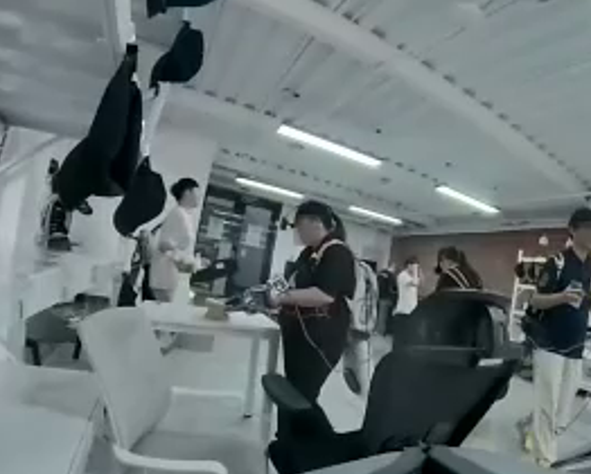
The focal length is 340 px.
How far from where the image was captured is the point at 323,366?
5.455 ft

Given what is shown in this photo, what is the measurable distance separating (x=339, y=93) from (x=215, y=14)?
1.350 meters

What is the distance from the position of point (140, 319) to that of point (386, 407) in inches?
37.62

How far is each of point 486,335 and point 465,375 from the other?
0.424 ft

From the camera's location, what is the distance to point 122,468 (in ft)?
2.693

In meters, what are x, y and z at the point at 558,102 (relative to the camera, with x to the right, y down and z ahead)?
(2.119, -1.244, 2.240)

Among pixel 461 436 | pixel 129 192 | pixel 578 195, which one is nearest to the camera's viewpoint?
pixel 461 436

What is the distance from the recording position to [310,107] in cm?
381.1

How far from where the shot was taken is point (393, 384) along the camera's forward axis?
621 mm

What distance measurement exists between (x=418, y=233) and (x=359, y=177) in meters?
1.244

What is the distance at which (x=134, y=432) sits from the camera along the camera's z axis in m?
0.905

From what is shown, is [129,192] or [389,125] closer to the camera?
[129,192]

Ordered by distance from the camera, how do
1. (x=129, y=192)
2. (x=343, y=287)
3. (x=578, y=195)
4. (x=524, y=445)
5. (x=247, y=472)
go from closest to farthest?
(x=247, y=472), (x=129, y=192), (x=343, y=287), (x=524, y=445), (x=578, y=195)

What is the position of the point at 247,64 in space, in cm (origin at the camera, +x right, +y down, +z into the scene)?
(-52.5, -163.4, 326.1)

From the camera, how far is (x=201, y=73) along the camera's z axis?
11.893ft

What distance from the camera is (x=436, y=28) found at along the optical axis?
2.090m

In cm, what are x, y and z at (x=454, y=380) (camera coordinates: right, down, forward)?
(35.2, 33.6, 68.3)

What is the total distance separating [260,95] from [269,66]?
632 millimetres

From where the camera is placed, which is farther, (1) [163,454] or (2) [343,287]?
(2) [343,287]

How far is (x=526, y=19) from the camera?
1662 millimetres

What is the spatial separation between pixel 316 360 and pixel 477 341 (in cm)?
110.9

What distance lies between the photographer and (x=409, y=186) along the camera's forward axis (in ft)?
16.087

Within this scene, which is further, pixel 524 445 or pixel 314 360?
pixel 524 445
